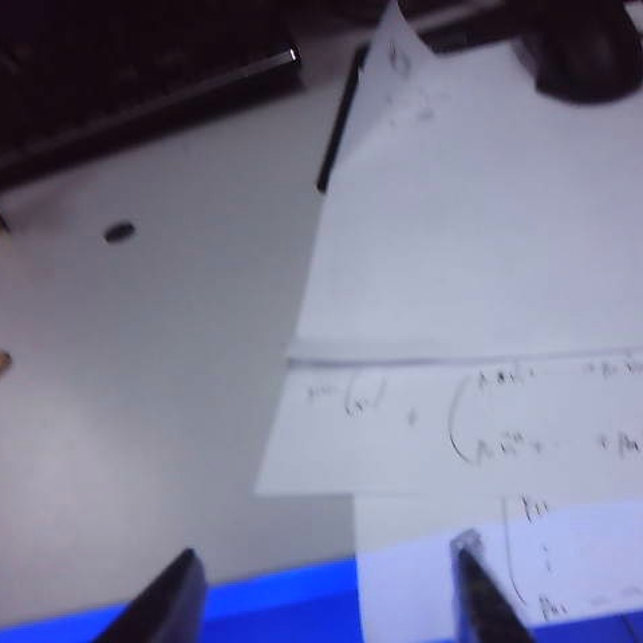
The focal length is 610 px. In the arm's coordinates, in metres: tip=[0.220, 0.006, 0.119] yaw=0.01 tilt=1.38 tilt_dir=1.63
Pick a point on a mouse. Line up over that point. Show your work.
Mouse: pixel (588, 60)
Spot straight below the gripper: below the image
Gap right in the image ≈ 0.114 m
Gap up in the image ≈ 0.344 m
Image right, in the arm's axes = (cos(yaw), sin(yaw)) = (cos(0.01), sin(0.01)) = (1.000, 0.010)
Image up, in the arm's axes = (-sin(yaw), cos(yaw)) = (-0.010, 1.000)
Move = gap right · image right + gap up · image up = 0.114 · (1.000, 0.010) + 0.344 · (-0.010, 1.000) = (0.111, 0.345) m
Target = tip + move = (0.220, 0.006) + (0.111, 0.345) = (0.331, 0.351) m
Length of the move = √(0.111² + 0.345²) = 0.362 m
Already lined up (within 0.02 m)? 0.362 ≥ 0.02, so no
